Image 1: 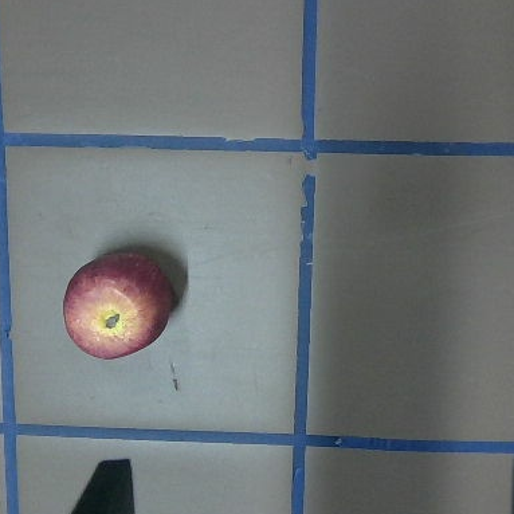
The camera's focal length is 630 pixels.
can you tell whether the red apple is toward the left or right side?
Left
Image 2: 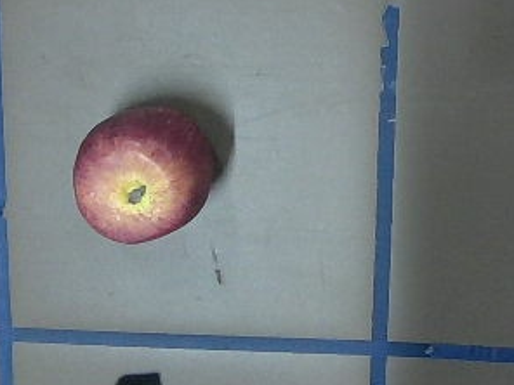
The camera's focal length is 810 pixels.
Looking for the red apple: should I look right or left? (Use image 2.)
Left
